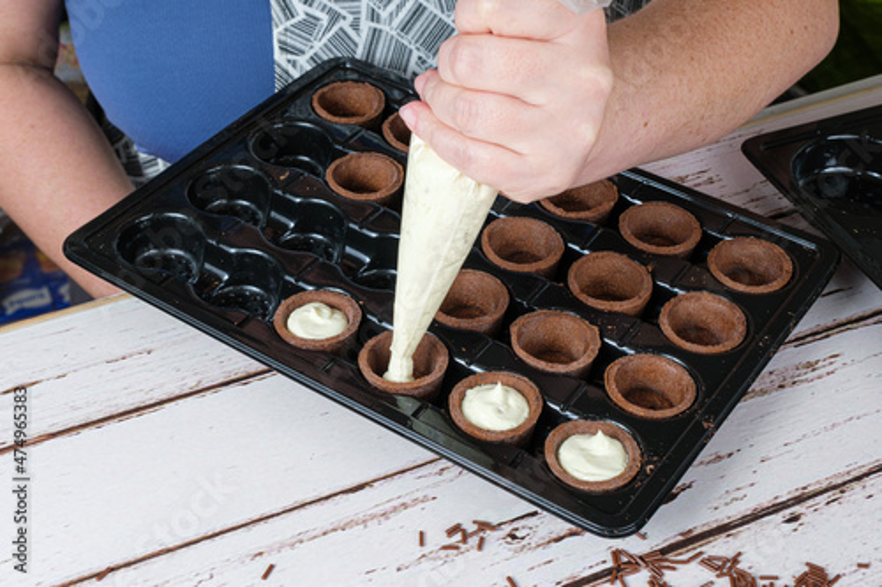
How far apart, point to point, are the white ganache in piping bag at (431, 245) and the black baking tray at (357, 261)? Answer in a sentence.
I'd say 12.1 centimetres.

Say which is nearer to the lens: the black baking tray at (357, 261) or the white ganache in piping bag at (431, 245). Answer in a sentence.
That's the white ganache in piping bag.

